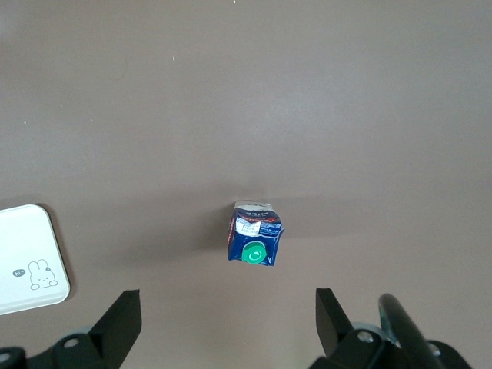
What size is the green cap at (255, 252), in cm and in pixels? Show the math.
Real size ≈ 3.3 cm
Endpoints: (242, 252), (266, 252)
Size in the image = 266 - 242 = 24 px
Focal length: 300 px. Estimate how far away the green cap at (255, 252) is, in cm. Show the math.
Distance from the camera = focal length * real size / size in the image = 300 * 3.3 / 24 = 41.2 cm
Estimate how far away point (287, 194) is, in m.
0.613
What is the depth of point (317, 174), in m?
0.607
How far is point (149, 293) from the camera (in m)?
0.645
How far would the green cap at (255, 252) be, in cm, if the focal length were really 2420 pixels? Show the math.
Distance from the camera = focal length * real size / size in the image = 2420 * 3.3 / 24 = 332.8 cm
